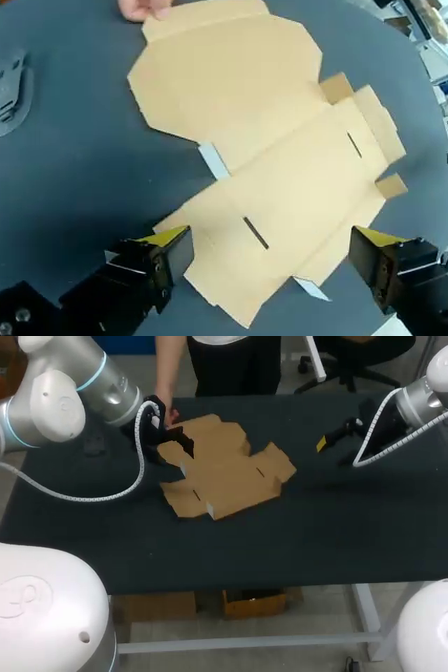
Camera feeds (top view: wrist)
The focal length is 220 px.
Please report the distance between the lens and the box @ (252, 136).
Roughly 0.239 meters.

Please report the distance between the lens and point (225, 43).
Roughly 0.249 meters.

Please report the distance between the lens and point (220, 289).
Roughly 0.202 meters.

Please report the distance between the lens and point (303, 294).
Roughly 0.225 meters.

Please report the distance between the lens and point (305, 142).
Roughly 0.257 meters.

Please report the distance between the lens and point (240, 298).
Roughly 0.206 meters.

